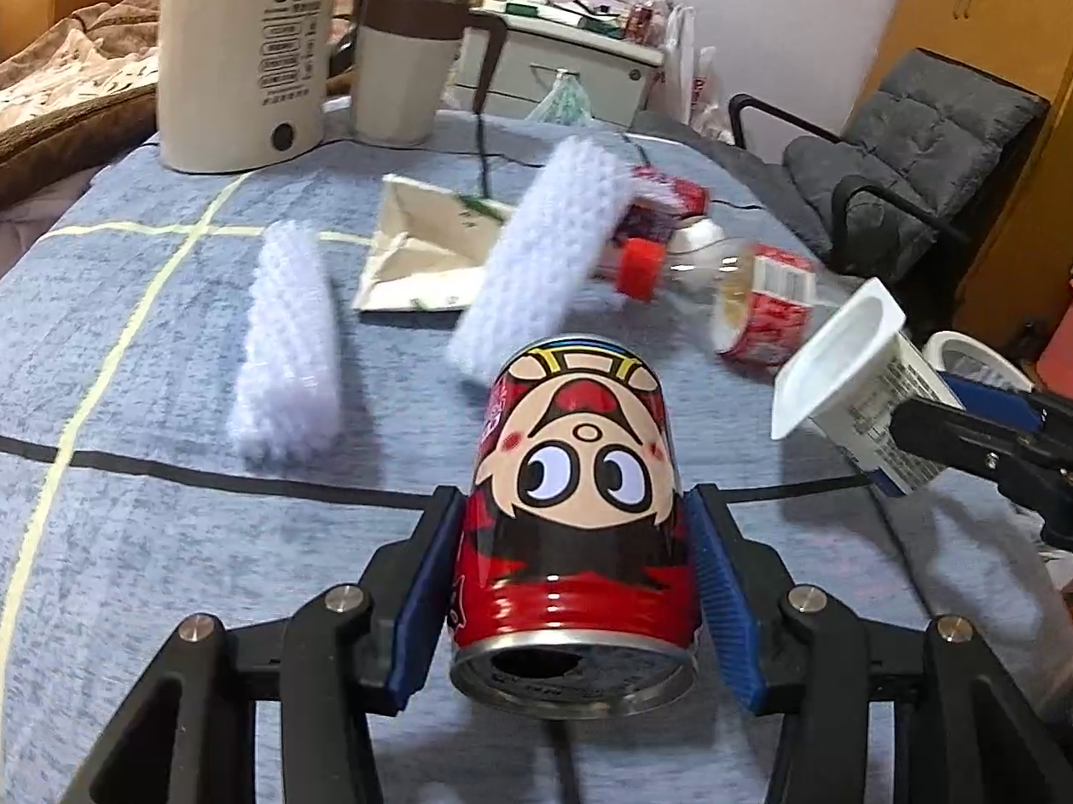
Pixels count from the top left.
(1) Tell me if the red cartoon drink can would slide into a 6 cm opening without touching the sides. Write 1 for yes and 0 for no.
Solution: 1
(2) Out of the beige mug and the red cartoon drink can, which one is the farther away?
Solution: The beige mug.
(3) Next: the grey chair or the kettle, which is closer to the camera?
Solution: The kettle.
